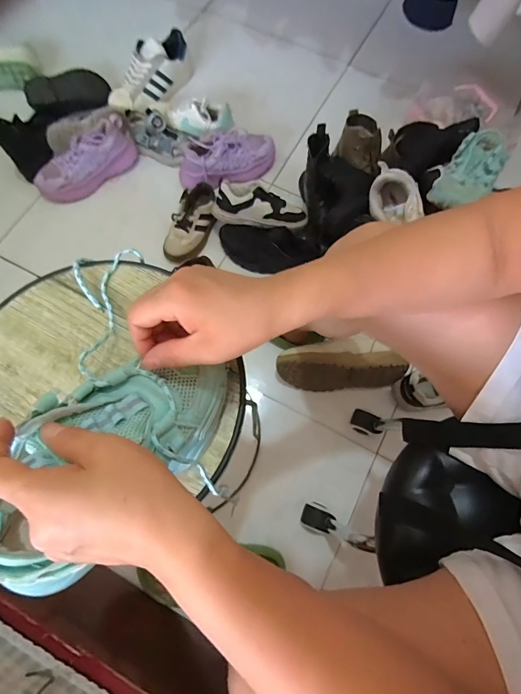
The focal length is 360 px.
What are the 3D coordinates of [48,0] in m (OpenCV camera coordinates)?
(-0.669, -1.096, 1.146)

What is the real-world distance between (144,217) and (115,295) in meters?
0.575

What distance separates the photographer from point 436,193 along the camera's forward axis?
65.5 cm

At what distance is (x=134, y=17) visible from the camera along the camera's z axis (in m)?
1.200

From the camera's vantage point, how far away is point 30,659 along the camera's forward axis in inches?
15.05

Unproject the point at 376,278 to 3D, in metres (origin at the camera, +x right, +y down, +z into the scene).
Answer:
(0.094, -0.055, 0.294)

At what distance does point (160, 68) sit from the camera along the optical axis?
97.0 cm

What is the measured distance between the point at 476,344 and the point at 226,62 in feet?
4.197

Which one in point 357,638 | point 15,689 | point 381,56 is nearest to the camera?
point 357,638

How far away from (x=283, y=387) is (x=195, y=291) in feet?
1.789

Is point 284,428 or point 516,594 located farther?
point 284,428

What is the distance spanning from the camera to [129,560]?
0.708 ft

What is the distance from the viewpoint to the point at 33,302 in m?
0.383

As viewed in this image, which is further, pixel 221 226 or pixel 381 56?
pixel 381 56

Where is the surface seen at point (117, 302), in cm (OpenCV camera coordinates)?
(-15.2, -4.7, 38.7)

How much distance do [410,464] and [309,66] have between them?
1.204 metres

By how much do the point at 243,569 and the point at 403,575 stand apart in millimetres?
315

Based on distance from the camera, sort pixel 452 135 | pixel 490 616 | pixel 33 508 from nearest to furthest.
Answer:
1. pixel 33 508
2. pixel 490 616
3. pixel 452 135

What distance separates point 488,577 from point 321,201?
2.431ft

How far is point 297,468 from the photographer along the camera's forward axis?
74.9 centimetres

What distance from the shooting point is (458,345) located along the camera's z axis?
1.192ft

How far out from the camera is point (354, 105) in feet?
3.787

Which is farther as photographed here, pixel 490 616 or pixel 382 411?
pixel 382 411
